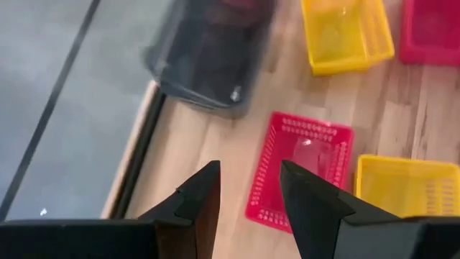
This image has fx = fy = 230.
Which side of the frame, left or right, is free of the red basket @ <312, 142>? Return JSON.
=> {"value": "left"}
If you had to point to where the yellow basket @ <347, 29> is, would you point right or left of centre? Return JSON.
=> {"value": "right"}
